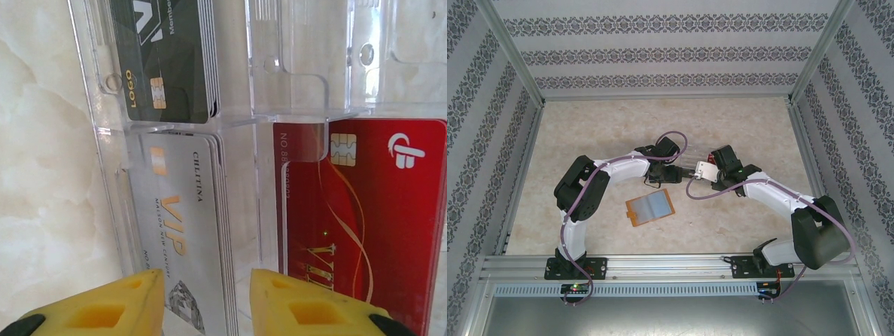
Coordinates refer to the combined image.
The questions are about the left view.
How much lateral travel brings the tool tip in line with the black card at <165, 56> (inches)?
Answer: About 0.6in left.
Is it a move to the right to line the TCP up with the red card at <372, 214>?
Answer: Yes.
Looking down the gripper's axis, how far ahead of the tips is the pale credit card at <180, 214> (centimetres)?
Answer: Approximately 2.7cm.
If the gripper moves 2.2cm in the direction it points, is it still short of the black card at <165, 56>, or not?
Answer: Yes.
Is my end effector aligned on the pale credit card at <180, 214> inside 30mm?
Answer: Yes.
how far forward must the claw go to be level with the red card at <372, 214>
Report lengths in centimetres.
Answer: Still 1.3cm.
